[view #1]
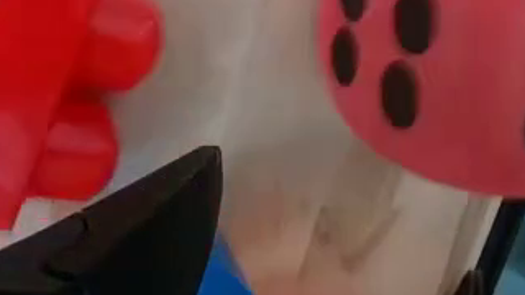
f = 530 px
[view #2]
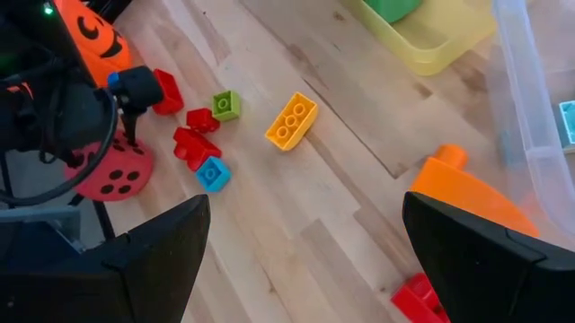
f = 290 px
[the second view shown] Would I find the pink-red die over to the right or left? left
